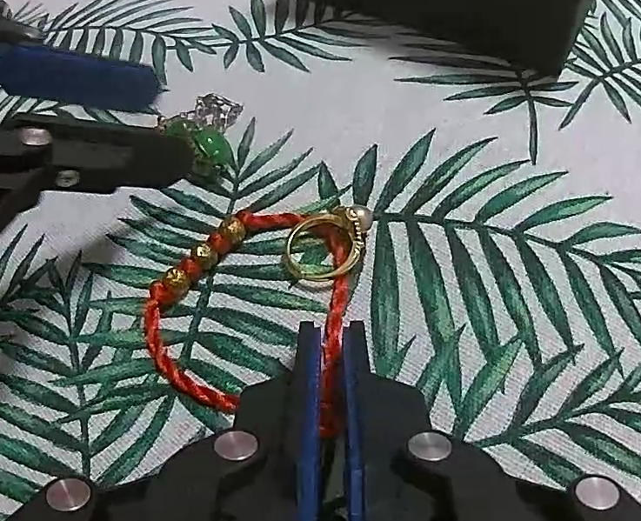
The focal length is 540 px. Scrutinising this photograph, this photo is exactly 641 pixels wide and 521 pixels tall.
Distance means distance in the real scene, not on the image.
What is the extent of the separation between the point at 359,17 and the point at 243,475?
203 millimetres

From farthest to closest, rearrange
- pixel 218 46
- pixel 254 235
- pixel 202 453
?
pixel 218 46, pixel 254 235, pixel 202 453

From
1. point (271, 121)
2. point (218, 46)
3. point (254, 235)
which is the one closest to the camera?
point (254, 235)

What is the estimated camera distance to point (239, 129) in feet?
0.598

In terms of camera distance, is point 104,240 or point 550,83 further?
point 550,83

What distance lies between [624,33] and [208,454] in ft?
0.824

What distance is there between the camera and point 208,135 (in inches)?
6.65

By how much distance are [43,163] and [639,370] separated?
6.16 inches

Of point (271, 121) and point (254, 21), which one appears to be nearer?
point (271, 121)

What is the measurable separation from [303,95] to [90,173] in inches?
3.73

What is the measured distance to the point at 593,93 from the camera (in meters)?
0.185

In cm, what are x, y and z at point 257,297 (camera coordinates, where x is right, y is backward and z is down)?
(-1.7, -14.4, 1.0)

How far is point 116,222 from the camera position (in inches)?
6.37

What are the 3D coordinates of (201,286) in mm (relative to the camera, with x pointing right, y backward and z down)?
(-33, -147, 8)

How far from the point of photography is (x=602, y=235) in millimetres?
147

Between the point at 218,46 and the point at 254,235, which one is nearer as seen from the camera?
the point at 254,235

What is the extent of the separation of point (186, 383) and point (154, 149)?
0.064 meters

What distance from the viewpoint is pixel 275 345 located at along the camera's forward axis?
0.445 ft

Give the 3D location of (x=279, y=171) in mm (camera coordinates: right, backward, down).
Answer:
(-13, -170, -28)

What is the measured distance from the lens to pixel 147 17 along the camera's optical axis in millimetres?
235

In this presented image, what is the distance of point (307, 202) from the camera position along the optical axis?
162mm

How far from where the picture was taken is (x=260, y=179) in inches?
6.64

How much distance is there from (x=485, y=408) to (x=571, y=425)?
0.075 feet
